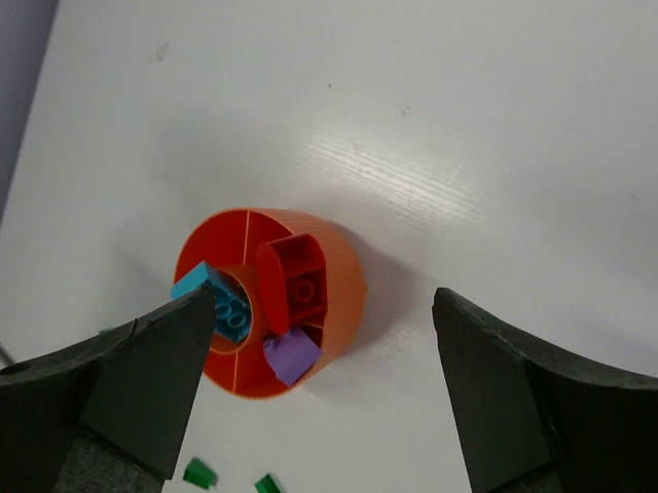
measured depth of the surface at x=488, y=139: 31.8 centimeters
depth of the purple block at x=292, y=354: 27.1 centimeters
d(the red brick at x=298, y=287, the purple block at x=292, y=354): 5.0 centimeters
farther from camera (the red brick at x=298, y=287 vs the bowl at x=350, y=277): the bowl
distance to the surface at x=158, y=294 minus distance to the surface at x=574, y=187: 19.2 centimeters
depth order the surface at x=480, y=25 vs the surface at x=176, y=201 - farther: the surface at x=176, y=201
farther object (the surface at x=598, y=331 | the surface at x=371, y=276): the surface at x=371, y=276
